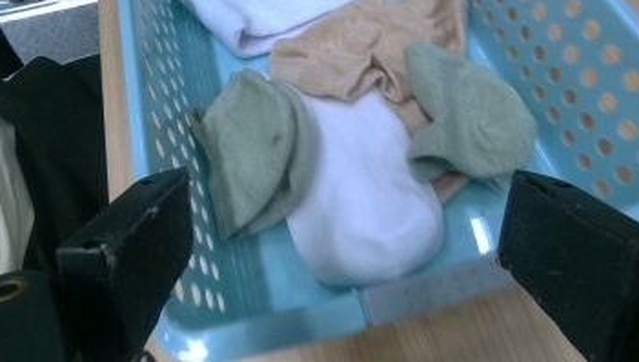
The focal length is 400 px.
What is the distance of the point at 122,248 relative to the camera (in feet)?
0.210

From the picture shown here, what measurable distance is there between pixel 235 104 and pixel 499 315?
0.172 metres

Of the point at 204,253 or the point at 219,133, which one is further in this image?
the point at 219,133

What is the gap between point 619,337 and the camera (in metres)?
0.067

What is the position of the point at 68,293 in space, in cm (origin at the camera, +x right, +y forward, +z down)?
(-4.1, 6.3, 1.8)

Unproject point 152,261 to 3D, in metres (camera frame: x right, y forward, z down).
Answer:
(-0.032, 0.075, 0.015)

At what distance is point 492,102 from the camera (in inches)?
8.45

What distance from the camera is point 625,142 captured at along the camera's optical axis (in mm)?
179

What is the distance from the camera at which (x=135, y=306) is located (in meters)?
0.069

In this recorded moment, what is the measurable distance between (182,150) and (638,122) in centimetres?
20.8

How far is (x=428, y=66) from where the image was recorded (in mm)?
209

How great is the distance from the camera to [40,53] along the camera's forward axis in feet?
3.396

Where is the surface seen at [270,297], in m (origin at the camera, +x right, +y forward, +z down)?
(-0.025, 0.204, 0.060)

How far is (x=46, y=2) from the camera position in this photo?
1.097 meters

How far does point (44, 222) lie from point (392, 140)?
22.4 cm

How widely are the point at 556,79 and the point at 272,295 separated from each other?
0.185m

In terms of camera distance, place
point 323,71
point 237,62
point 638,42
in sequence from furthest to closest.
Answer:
point 237,62, point 323,71, point 638,42

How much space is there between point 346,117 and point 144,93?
105 mm

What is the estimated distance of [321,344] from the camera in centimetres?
19.6

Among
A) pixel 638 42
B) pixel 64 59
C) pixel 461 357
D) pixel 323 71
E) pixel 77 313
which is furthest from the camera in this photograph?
pixel 64 59

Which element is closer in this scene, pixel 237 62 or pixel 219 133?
pixel 219 133

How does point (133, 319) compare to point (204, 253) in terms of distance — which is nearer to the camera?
point (133, 319)

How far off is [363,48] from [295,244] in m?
0.132
